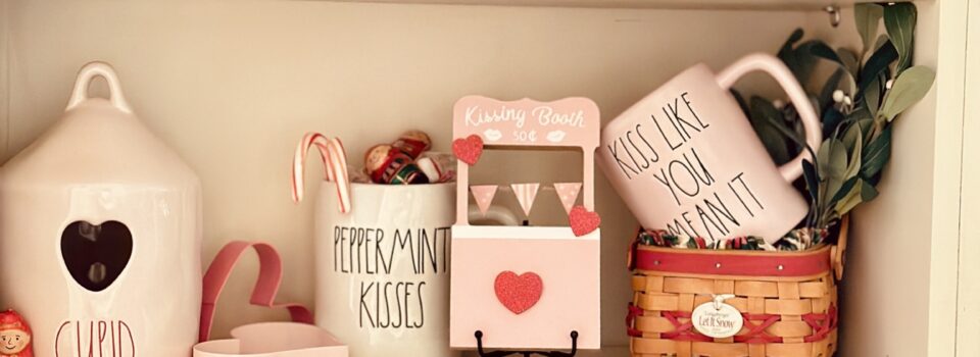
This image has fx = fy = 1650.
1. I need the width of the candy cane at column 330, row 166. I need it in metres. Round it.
0.04 meters.
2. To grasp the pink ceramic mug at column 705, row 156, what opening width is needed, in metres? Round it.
0.11 meters.
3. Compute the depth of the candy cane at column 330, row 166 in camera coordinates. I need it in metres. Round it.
1.13 meters.
